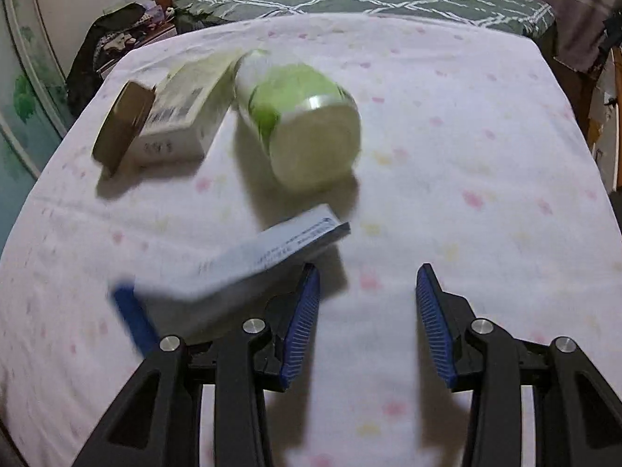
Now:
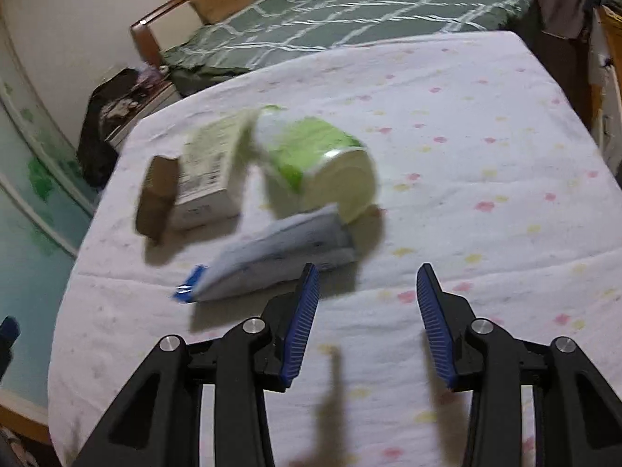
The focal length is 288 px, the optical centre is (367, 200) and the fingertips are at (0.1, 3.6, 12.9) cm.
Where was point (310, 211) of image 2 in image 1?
[279, 163]
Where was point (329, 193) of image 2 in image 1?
[304, 147]
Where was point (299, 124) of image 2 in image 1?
[288, 67]
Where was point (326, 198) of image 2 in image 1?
[300, 152]
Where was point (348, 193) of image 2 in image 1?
[325, 152]
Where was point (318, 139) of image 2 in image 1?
[304, 83]
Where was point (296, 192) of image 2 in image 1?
[267, 137]
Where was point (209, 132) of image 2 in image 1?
[193, 67]
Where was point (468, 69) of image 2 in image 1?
[479, 61]
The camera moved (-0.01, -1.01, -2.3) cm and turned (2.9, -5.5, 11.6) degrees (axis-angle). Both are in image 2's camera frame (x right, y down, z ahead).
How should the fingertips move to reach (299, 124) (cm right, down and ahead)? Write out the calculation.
Same point in image 1: (288, 67)
Lens distortion: too large to triangulate
Depth ≈ 18.3 cm
Right of the camera ≈ -4.5 cm
Down from the camera ≈ -5.1 cm
Offset = (right, down, depth) - fingertips = (-4.5, -5.1, 18.3) - (0.1, 3.6, 12.9) = (-4.6, -8.7, 5.4) cm
Would the fingertips close on that exact spot? no
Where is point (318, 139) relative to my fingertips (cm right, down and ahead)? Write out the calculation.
Same point in image 1: (304, 83)
Lens distortion: too large to triangulate
Depth ≈ 16.5 cm
Right of the camera = (x - centre x) · depth / focal length = (318 - 367) · 16.5 / 288 = -2.8 cm
Down from the camera = (y - centre y) · depth / focal length = (139 - 200) · 16.5 / 288 = -3.5 cm
Offset = (right, down, depth) - fingertips = (-2.8, -3.5, 16.5) - (0.1, 3.6, 12.9) = (-2.9, -7.1, 3.6) cm
Would the fingertips close on that exact spot? no
